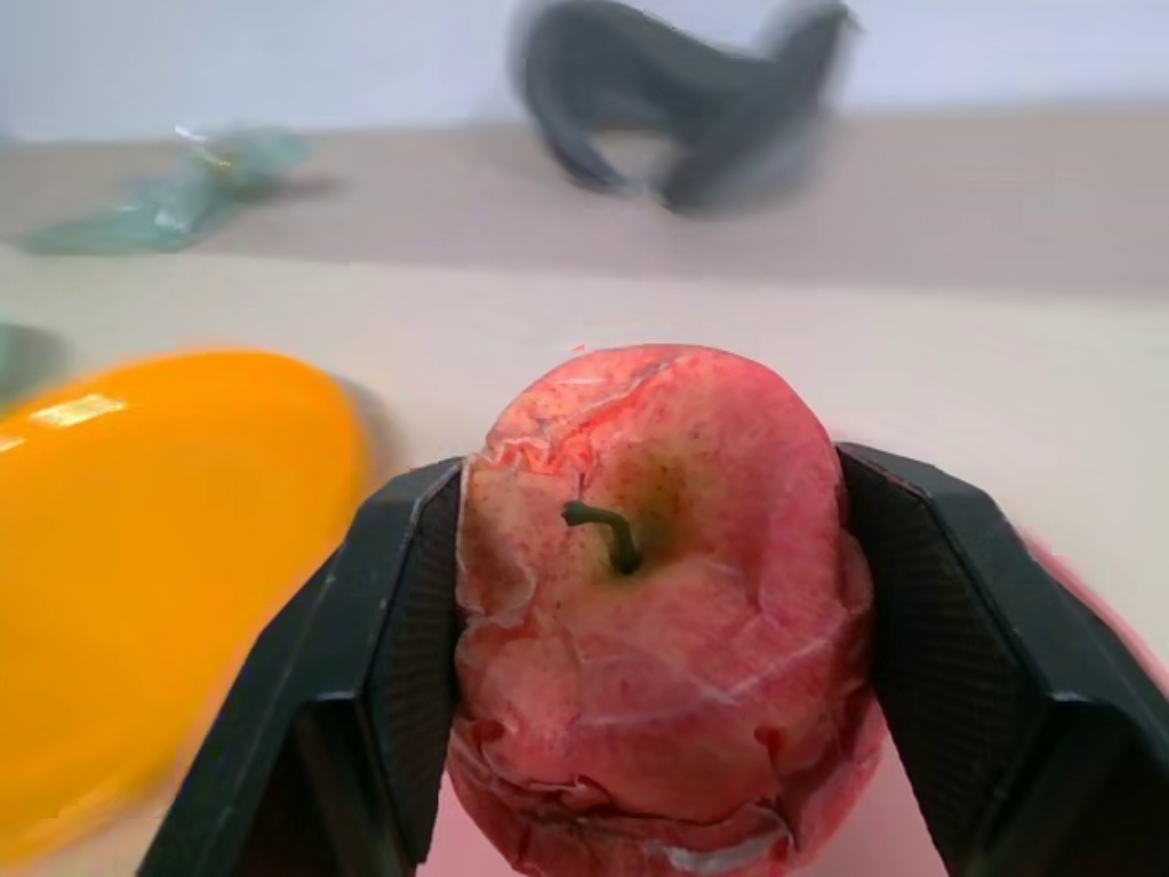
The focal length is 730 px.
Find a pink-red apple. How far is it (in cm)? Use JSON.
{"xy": [671, 717], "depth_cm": 6.9}
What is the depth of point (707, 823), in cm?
7.1
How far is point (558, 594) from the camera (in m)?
0.080
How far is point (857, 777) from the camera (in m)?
0.078
